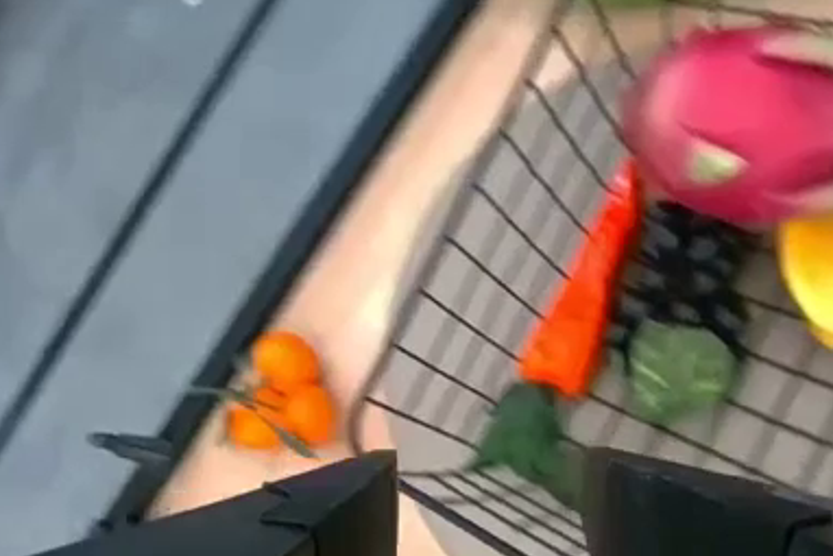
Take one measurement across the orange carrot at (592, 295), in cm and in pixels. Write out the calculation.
Actual size ~ 12.4 cm
Endpoints: (547, 387), (642, 195)
Apparent size = sqrt((642 - 547)**2 + (387 - 195)**2) = 214 px
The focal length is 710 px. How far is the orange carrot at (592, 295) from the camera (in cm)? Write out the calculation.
Distance = focal length * actual size / apparent size = 710 * 12.4 / 214 = 41.1 cm
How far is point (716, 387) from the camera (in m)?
0.376
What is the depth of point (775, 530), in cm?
6.3
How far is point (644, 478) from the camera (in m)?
0.088
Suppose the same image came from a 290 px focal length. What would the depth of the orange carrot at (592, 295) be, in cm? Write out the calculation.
Distance = focal length * actual size / apparent size = 290 * 12.4 / 214 = 16.8 cm
